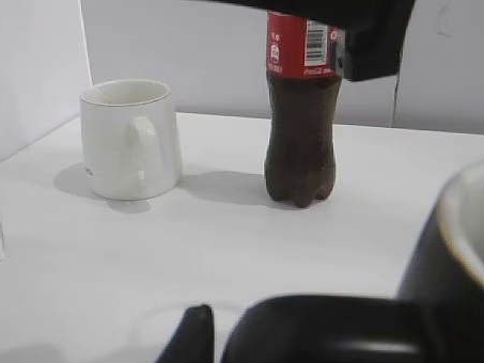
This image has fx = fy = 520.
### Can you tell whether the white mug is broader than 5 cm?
Yes

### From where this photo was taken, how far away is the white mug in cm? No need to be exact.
44 cm

